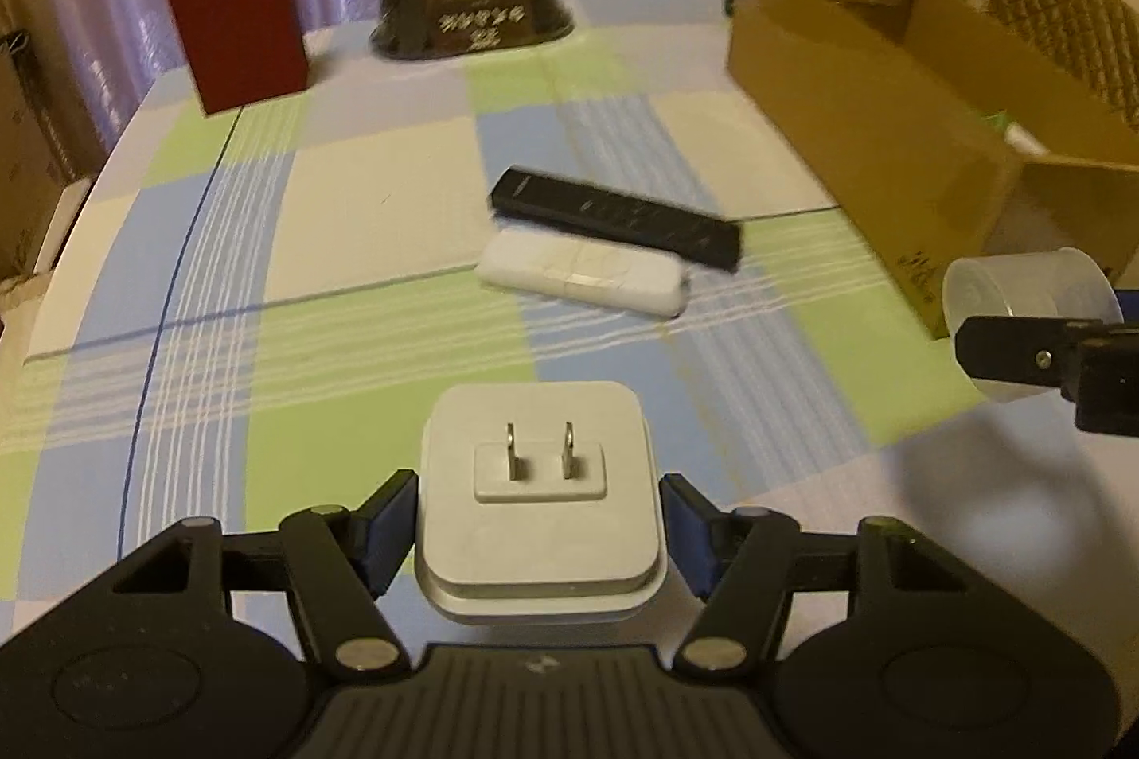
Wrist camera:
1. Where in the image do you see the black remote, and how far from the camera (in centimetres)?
x=615, y=218, 33.9 centimeters
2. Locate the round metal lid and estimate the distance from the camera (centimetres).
I'd need a view that shows the round metal lid, and this one doesn't.
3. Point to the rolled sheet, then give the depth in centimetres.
I don't see any rolled sheet in this image.
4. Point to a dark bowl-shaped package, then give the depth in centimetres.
x=472, y=11, 49.9 centimeters
